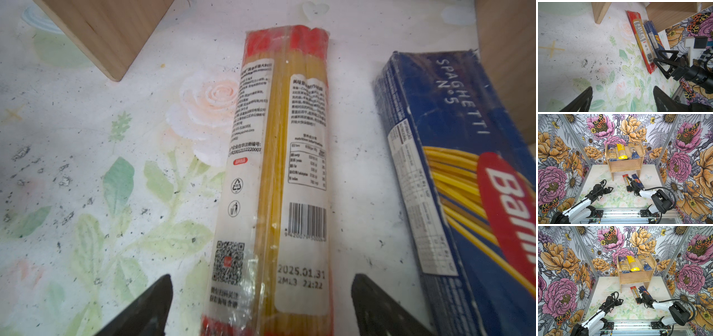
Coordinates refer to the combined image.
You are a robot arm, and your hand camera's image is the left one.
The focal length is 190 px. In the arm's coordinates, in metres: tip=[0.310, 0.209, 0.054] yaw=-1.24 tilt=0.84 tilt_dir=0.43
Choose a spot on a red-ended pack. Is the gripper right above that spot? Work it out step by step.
Red-ended pack: pixel (278, 174)
Going straight down, the gripper lands at: (263, 281)
Error right in the picture: about 0.010 m
Error up in the picture: about 0.061 m
Picture right, in the arm's axes = (cos(yaw), sin(yaw)) = (cos(-1.24), sin(-1.24)) = (0.325, -0.946)
Picture up, in the arm's axes = (-sin(yaw), cos(yaw)) = (0.946, 0.325)
Move = error right * picture right + error up * picture up = 0.010 * (0.325, -0.946) + 0.061 * (0.946, 0.325) = (0.061, 0.010) m
Goal = tip + move = (0.310, 0.209) + (0.061, 0.010) = (0.371, 0.219) m
Distance to move = sqrt(0.061^2 + 0.010^2) = 0.062 m
Lined up (within 0.02 m)? 0.062 >= 0.02, so no
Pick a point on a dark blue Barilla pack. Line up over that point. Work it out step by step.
Dark blue Barilla pack: pixel (464, 174)
Going straight down, the gripper lands at: (263, 281)
Error right in the picture: about 0.121 m
Error up in the picture: about 0.055 m
Picture right, in the arm's axes = (cos(yaw), sin(yaw)) = (cos(-1.24), sin(-1.24)) = (0.325, -0.946)
Picture up, in the arm's axes = (-sin(yaw), cos(yaw)) = (0.946, 0.325)
Move = error right * picture right + error up * picture up = 0.121 * (0.325, -0.946) + 0.055 * (0.946, 0.325) = (0.091, -0.097) m
Goal = tip + move = (0.310, 0.209) + (0.091, -0.097) = (0.401, 0.112) m
Distance to move = sqrt(0.091^2 + (-0.097)^2) = 0.133 m
Lined up before the move (within 0.02 m)? 0.133 >= 0.02, so no
